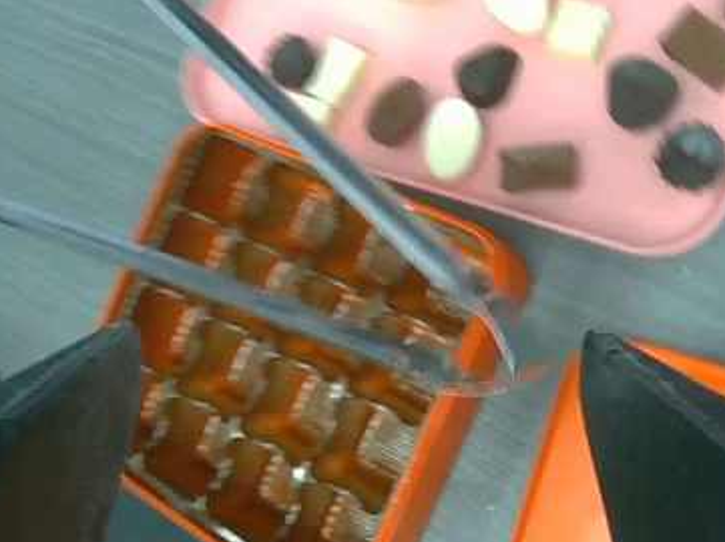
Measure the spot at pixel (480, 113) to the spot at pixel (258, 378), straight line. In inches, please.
Around 7.1 in.
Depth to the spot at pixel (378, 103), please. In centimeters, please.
Around 40.3 cm.
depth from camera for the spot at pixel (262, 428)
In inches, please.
Around 16.4 in.
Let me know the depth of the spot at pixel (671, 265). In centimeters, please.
Around 35.3 cm.
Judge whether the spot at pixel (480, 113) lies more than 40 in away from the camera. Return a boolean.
False
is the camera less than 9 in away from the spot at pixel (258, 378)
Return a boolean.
False
